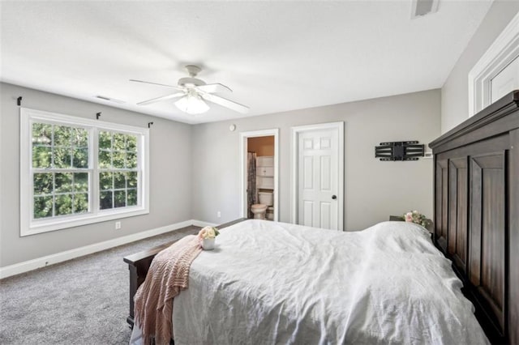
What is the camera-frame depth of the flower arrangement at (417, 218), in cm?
258.0
